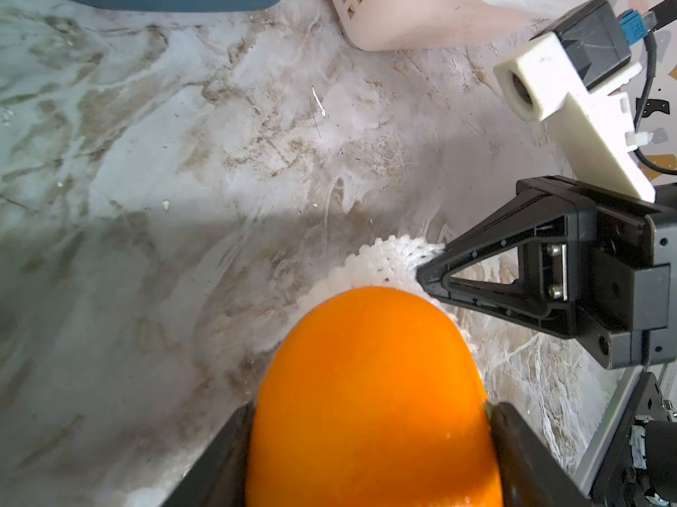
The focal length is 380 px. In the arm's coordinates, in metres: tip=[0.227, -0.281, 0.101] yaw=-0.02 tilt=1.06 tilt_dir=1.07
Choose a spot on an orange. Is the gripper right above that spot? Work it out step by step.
Orange: at (373, 368)
Spot straight below the gripper: (370, 425)
Gap right in the picture ≈ -0.011 m
Gap up in the picture ≈ 0.012 m
Picture right, in the arm's axes = (cos(yaw), sin(yaw)) = (cos(-0.02), sin(-0.02)) = (1.000, -0.020)
Picture up, in the arm's axes = (-sin(yaw), cos(yaw)) = (0.020, 1.000)
Move = gap right × picture right + gap up × picture up = -0.011 × (1.000, -0.020) + 0.012 × (0.020, 1.000) = (-0.011, 0.012) m
Target = tip + move = (0.227, -0.281) + (-0.011, 0.012) = (0.216, -0.269) m
Length of the move = √((-0.011)² + 0.012²) = 0.016 m
Lined up (within 0.02 m)? 0.016 < 0.02, so yes
